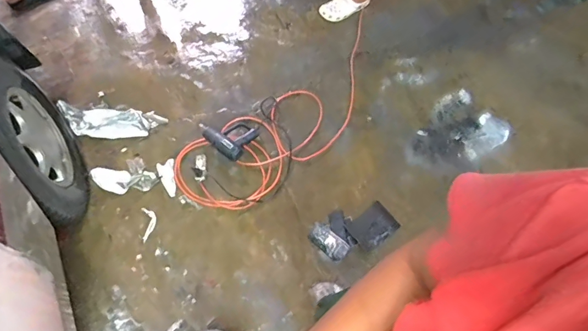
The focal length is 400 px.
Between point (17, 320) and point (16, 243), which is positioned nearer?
point (17, 320)

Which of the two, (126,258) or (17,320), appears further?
(126,258)

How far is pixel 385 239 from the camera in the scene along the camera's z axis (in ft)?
5.103

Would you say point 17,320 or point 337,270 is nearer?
point 17,320

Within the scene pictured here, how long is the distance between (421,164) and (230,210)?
825 mm

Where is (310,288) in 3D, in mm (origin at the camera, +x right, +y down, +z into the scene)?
(59, 450, 1468)

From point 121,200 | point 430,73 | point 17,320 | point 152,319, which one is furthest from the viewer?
point 430,73

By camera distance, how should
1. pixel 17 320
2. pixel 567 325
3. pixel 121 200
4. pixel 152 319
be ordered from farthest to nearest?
pixel 121 200 > pixel 152 319 > pixel 17 320 > pixel 567 325

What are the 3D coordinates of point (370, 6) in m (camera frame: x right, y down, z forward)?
(0.412, -0.862, 2.171)

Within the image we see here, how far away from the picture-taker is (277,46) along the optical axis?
2.030 meters

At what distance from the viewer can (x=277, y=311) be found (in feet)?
4.849

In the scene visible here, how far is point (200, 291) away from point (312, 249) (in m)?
0.448

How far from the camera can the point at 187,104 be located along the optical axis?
6.201 feet

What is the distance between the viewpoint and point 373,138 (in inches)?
67.86

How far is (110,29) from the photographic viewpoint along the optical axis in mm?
2140

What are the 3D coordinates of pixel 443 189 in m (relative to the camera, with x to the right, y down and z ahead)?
(0.598, 0.098, 1.600)

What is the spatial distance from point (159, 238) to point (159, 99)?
0.677 m

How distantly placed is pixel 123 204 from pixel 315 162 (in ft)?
2.672

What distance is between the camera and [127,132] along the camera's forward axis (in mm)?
1795

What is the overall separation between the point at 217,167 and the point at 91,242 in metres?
0.573

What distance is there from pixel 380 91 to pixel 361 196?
23.12 inches

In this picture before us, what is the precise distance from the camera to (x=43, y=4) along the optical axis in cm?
228.9

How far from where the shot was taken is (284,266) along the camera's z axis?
1534mm
